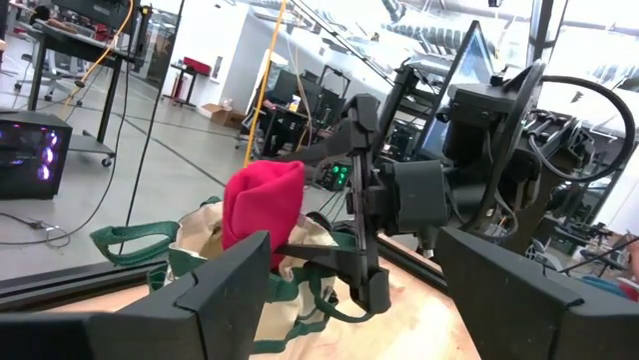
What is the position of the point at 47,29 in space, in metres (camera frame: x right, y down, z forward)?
(-1.918, -1.074, 2.237)

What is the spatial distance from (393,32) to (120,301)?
5737 mm

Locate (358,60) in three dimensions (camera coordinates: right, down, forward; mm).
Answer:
(635, -2116, 5560)

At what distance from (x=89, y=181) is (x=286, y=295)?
111.38 inches

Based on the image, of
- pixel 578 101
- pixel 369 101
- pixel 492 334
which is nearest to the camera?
pixel 492 334

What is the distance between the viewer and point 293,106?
198.31 inches

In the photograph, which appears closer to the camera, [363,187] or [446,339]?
[363,187]

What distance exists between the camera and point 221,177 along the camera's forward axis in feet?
12.461

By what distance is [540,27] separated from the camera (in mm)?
2678

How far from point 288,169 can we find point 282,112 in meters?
4.860

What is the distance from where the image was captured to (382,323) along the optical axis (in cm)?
50.6

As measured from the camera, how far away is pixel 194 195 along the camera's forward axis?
9.797 feet

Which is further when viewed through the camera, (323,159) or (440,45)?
(440,45)

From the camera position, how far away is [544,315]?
0.062m

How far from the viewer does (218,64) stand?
5.814m

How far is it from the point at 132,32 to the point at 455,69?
8.472ft

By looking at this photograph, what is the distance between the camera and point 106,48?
245.1 cm
